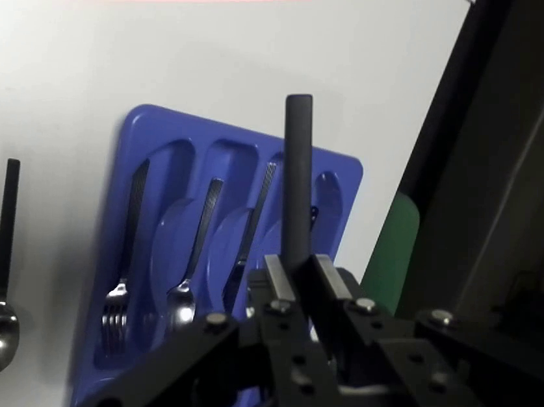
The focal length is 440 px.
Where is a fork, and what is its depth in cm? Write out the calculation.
Location: (298, 175)
Edges: (296, 271), (297, 94)
Size in the image = sqrt((297 - 296)^2 + (271 - 94)^2) = 177 px
True size: about 6.3 cm
Distance = focal length * true size / size in the image = 440 * 6.3 / 177 = 15.7 cm
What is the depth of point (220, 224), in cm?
47.7
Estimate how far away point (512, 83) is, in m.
1.32
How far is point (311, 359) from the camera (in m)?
0.10
